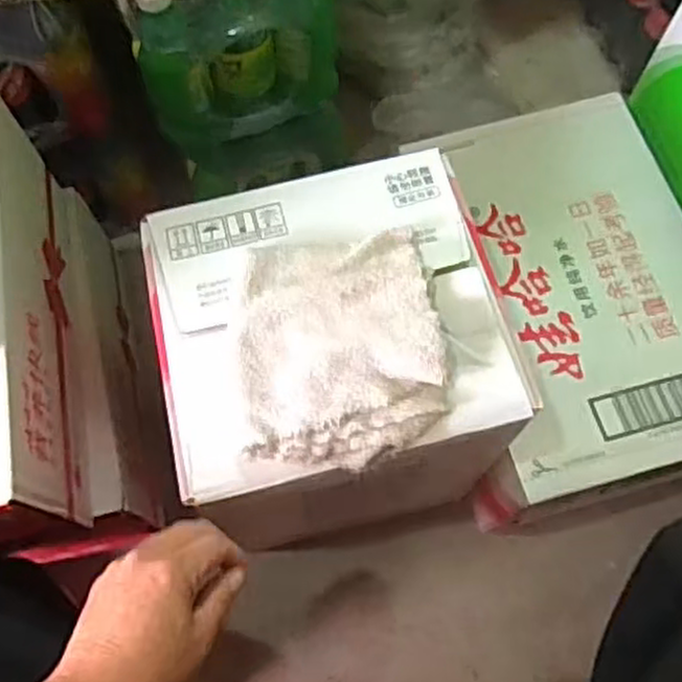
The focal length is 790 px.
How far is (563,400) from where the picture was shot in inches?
29.43

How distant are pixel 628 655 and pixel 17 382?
0.460 m

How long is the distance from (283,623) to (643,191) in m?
0.607

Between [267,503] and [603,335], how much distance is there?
37.1 cm

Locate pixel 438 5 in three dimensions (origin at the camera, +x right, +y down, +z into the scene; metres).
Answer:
(0.128, -0.437, 1.003)

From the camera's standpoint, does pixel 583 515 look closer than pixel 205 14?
No

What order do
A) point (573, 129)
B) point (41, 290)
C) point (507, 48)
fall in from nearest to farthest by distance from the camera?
1. point (41, 290)
2. point (573, 129)
3. point (507, 48)

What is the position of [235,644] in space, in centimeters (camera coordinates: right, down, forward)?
(-11.2, 32.1, 85.6)

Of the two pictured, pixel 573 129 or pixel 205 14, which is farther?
pixel 573 129

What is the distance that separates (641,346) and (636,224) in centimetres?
13.8

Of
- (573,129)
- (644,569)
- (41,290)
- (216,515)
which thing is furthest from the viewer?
(573,129)

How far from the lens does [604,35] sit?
49.22 inches

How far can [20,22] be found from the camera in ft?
2.270

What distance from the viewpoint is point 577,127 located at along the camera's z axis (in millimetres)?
864

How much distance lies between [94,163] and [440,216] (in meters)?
0.508

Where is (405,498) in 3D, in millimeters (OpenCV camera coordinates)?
(68, 166, 855)

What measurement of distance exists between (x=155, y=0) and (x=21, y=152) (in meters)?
0.181

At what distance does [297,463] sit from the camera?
0.553 meters

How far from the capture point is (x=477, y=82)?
1086 mm

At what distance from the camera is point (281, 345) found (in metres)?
0.559

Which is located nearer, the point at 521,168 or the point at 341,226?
the point at 341,226

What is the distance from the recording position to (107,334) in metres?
0.854

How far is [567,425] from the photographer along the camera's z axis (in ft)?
2.420
